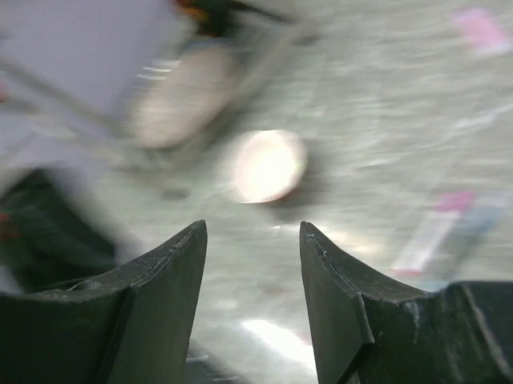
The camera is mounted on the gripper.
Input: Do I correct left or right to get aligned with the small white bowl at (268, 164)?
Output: right
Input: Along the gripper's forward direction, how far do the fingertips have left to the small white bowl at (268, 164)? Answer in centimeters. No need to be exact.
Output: 27
